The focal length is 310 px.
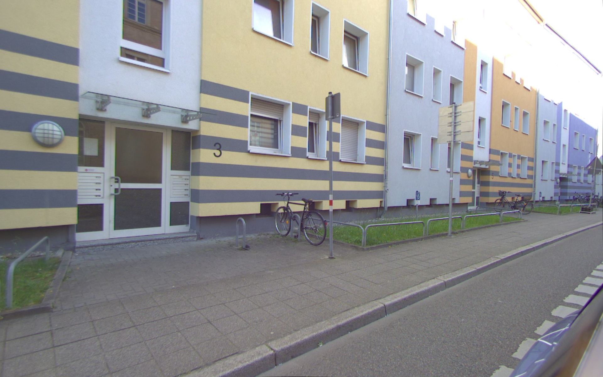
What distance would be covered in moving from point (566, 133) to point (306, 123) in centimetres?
2614

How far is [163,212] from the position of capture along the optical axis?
6.49 metres

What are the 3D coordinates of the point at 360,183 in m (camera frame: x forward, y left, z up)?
(10.10, -2.03, 0.04)

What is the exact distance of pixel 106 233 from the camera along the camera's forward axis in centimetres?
581

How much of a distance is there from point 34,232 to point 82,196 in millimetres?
882

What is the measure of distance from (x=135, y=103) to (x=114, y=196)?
1.71 metres

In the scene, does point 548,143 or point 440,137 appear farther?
point 548,143

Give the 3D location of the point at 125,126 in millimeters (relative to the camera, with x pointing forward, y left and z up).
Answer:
(5983, 3305, 1073)

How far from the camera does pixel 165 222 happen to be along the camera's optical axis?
21.4 ft

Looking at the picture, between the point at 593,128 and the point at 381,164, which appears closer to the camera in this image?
the point at 381,164

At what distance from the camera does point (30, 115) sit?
15.5ft

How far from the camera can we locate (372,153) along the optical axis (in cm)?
1047

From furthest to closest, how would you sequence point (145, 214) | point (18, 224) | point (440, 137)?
1. point (440, 137)
2. point (145, 214)
3. point (18, 224)

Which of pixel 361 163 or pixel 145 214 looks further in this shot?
pixel 361 163

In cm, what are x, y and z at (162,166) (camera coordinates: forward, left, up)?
(636, 275, 37)

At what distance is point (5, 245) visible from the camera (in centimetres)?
469

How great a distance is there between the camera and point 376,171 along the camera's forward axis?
10636 millimetres

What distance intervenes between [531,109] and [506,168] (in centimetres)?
503

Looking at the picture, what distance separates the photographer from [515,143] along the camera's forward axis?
1847 cm

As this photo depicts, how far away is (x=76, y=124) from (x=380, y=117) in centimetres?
859

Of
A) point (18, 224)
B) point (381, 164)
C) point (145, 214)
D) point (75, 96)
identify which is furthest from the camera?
point (381, 164)

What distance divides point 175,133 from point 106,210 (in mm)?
1970

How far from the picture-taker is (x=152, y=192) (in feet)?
20.8
